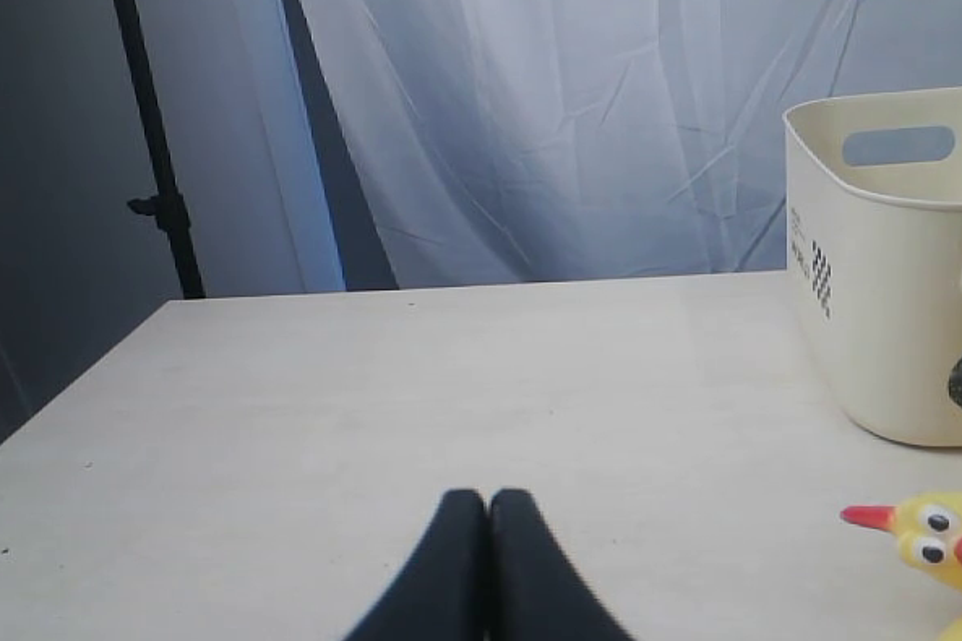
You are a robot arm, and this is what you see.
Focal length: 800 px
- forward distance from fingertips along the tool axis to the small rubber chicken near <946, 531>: 14.1 cm
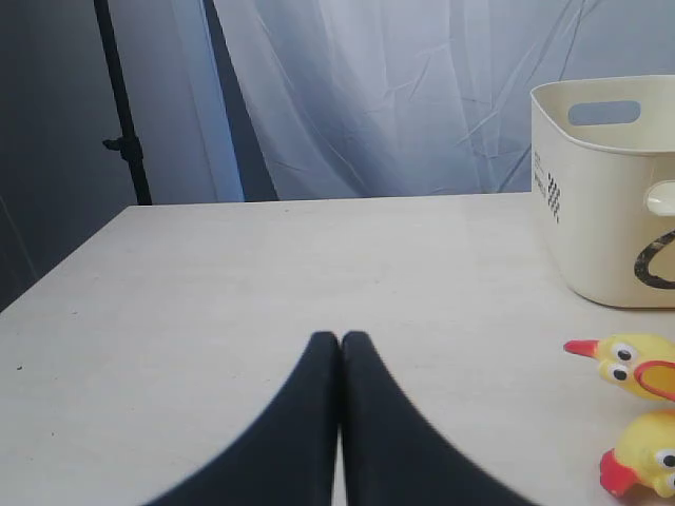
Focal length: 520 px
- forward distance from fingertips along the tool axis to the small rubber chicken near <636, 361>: 14.1 cm
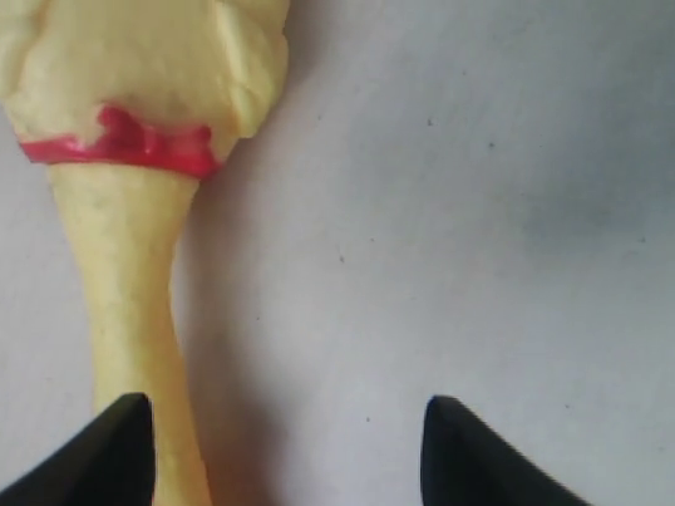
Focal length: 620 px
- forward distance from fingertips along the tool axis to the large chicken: 4.8 cm
